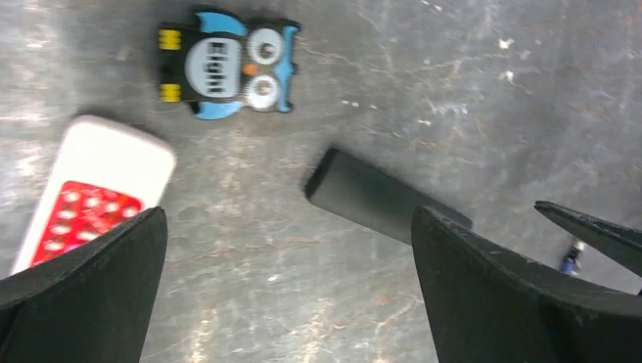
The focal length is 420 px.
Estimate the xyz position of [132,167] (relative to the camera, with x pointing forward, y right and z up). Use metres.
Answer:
(0.207, -0.095, 0.007)

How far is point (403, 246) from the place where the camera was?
338mm

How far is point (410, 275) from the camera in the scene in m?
0.357

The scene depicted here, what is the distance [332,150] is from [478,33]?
0.124 metres

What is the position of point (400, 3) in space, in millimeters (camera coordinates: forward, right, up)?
(248, 47, 105)

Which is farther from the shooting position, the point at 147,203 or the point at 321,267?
the point at 321,267

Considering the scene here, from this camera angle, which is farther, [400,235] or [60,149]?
[400,235]

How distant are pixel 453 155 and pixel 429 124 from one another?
0.123 feet

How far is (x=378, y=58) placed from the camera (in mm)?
257

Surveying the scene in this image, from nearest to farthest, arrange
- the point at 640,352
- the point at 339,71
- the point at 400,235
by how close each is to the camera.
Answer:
the point at 640,352
the point at 339,71
the point at 400,235

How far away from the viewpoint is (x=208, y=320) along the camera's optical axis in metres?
0.290

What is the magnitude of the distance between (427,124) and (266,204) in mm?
123

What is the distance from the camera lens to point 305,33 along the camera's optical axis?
0.760ft

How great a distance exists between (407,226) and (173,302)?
169mm

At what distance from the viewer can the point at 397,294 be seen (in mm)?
360

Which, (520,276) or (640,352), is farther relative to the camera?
(520,276)

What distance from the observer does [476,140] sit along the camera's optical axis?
0.321m

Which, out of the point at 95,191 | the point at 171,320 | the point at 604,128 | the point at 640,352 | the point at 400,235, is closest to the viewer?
the point at 640,352

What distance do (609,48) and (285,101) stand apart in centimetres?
27.7

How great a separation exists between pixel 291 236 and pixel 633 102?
325mm

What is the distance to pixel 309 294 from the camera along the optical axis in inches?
12.53

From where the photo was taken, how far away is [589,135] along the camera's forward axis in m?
0.376

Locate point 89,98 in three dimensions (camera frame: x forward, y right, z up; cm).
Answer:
(19.9, -11.4, 4.1)
